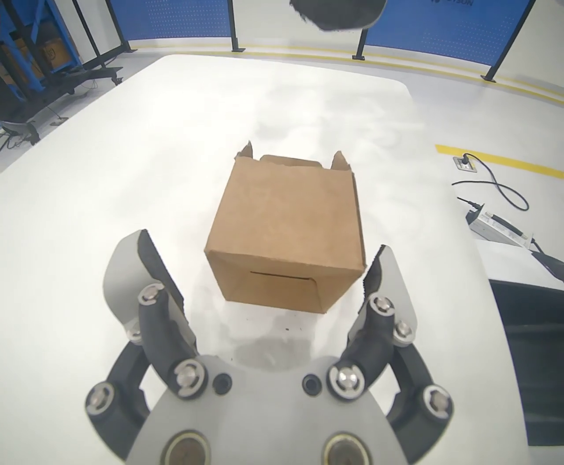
Next: point (122, 68) or point (376, 119), which is closer to the camera? Answer in a sentence.
Answer:
Looking at point (122, 68) and point (376, 119), the camera sits closer to point (376, 119).
Point (376, 119) from point (188, 239), distance in meters? Answer in a sentence.
Answer:
Going straight from point (376, 119) to point (188, 239) covers 0.364 meters.
Quick one: depth of point (313, 42) in meters? Answer in a sentence.
Answer:
From the lens, point (313, 42) is about 2.258 meters away.
